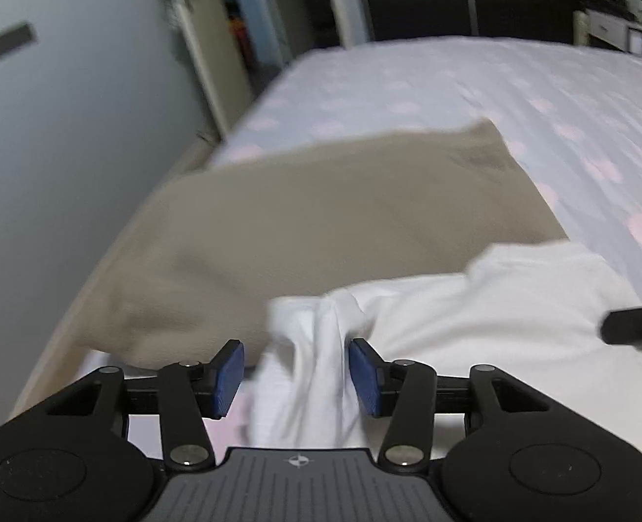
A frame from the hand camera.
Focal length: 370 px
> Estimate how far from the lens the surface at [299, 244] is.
Somewhere near 13.6in.
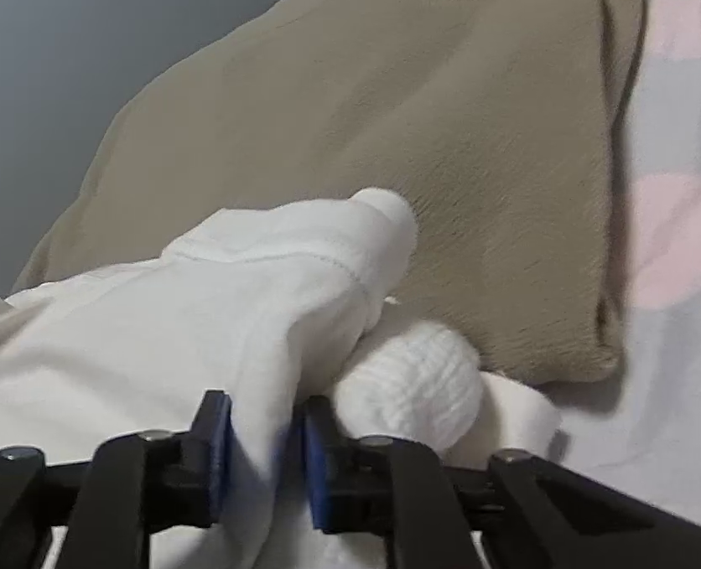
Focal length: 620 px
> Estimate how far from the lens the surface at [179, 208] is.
Somewhere near 15.9in.
